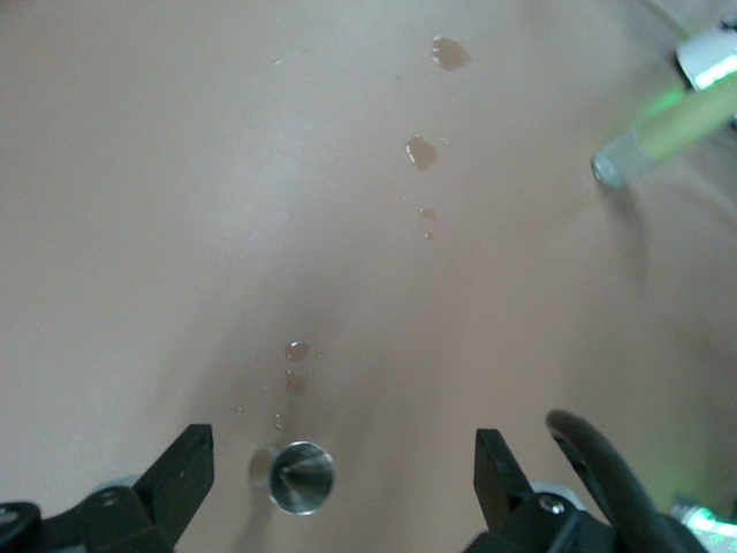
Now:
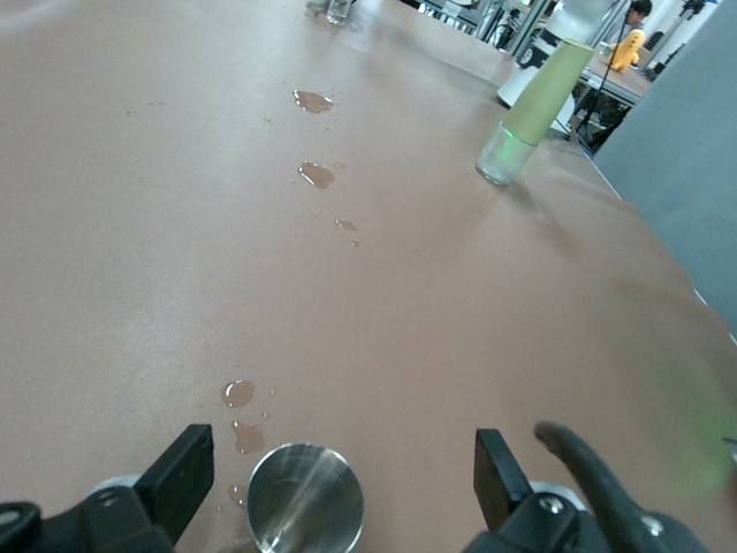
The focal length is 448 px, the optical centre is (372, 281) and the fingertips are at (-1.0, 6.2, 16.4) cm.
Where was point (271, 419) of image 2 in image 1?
[315, 376]
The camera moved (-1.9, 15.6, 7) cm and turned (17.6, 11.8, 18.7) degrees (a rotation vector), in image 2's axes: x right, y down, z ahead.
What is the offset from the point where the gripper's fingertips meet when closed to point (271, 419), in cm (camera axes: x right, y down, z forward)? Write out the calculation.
Match in image 1: (315, 376)
Lens distortion: small
Without the rotation = (315, 376) rotated by (-17.6, -11.8, -18.7) degrees = (270, 575)
Shift in y = 575 − 419 = 156 px
Pixels from centre = 575 − 281 = 294 px
Depth = (focal length × move down − pixels from centre × move ahead) / shift = (448 × 15.6 − 294 × 7) / 156 = (6988.8 − 2058) / 156 = 4930.8 / 156 = 31.6 cm
Right of the camera = (x − centre x) × depth / focal length = (271 − 372) × 31.6 / 448 = -7.1 cm
Down from the camera = (y − centre y) × depth / focal length = (419 − 281) × 31.6 / 448 = 9.7 cm
Offset = (right, down, depth) − fingertips = (-7.1, 9.7, 31.6) − (-1.0, 6.2, 16.4) = (-6.1, 3.5, 15.2) cm
Between the fingers? no
